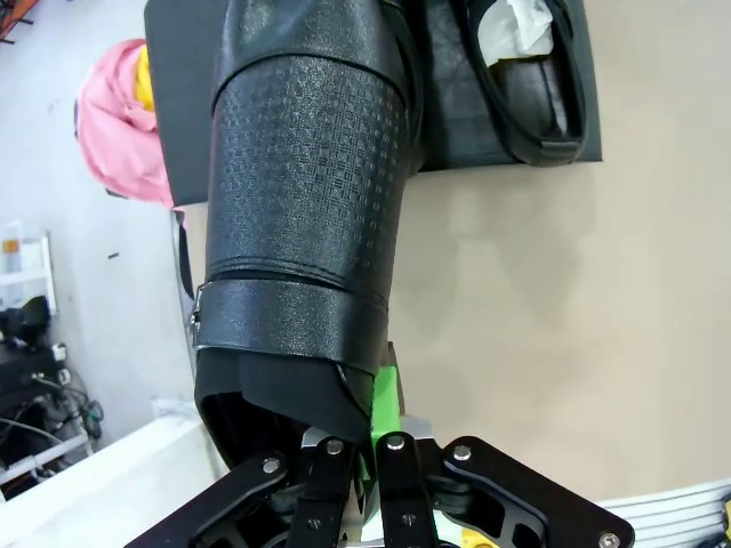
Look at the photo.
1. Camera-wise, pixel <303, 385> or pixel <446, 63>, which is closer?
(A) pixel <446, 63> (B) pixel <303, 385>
B
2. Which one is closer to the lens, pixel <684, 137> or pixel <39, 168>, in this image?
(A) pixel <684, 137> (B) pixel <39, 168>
A
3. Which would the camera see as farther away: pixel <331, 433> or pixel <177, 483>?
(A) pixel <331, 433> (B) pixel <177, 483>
B
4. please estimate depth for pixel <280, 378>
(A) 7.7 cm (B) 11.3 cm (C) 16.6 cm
B
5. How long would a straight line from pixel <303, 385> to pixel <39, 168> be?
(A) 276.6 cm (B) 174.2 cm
A
